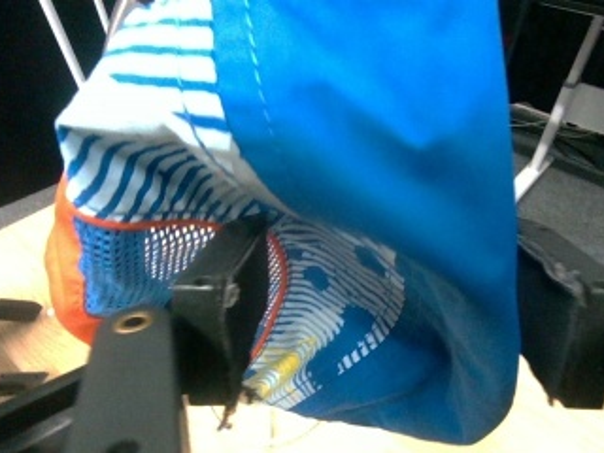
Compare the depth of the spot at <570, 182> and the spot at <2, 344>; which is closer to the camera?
The spot at <2, 344>.
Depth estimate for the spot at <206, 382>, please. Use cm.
8cm.
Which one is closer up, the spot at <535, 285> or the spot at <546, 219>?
The spot at <535, 285>.
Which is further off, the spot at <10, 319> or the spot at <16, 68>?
The spot at <16, 68>.
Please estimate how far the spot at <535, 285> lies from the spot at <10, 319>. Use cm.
55cm.
